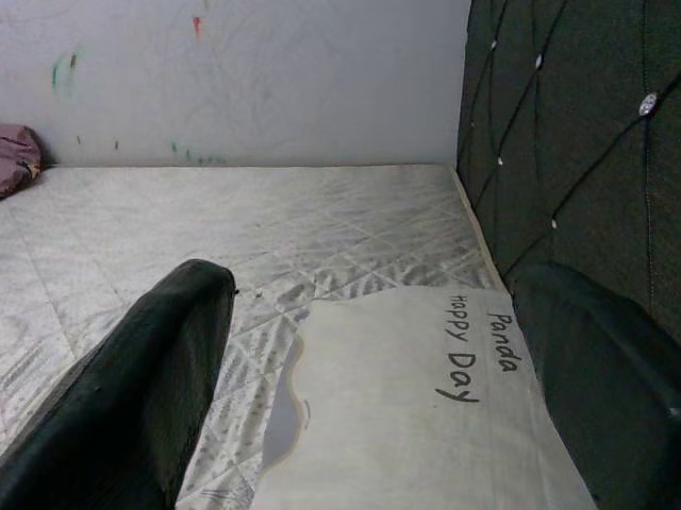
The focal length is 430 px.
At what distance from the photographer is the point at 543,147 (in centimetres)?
57.4

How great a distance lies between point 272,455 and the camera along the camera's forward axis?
1.209ft

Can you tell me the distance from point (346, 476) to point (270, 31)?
43.45 inches

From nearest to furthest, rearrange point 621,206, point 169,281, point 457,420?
point 169,281 < point 457,420 < point 621,206

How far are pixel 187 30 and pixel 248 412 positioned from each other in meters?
1.024

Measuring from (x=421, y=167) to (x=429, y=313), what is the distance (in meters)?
0.813

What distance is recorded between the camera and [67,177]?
49.96 inches

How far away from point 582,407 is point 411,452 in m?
0.253

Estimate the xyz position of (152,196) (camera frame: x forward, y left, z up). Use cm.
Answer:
(112.5, 48.9, 14.3)

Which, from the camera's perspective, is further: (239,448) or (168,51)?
(168,51)

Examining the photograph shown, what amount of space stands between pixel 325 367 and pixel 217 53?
102.4 cm

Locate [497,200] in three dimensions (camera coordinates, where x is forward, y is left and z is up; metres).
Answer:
(0.784, -0.281, 0.092)

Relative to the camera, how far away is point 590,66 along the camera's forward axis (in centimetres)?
45.5

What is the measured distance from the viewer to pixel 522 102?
0.655 m

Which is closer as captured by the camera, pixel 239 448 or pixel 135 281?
pixel 239 448

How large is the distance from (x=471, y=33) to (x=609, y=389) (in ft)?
3.568

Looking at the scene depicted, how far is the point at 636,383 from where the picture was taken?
6.5 cm

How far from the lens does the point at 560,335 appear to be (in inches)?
3.34

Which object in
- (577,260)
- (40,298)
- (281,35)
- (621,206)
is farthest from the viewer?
(281,35)

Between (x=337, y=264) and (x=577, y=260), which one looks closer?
(x=577, y=260)

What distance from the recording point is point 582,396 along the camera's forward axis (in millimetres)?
78

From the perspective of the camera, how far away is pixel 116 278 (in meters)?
0.804

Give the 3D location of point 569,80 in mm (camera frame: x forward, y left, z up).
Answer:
(499, -263, 197)
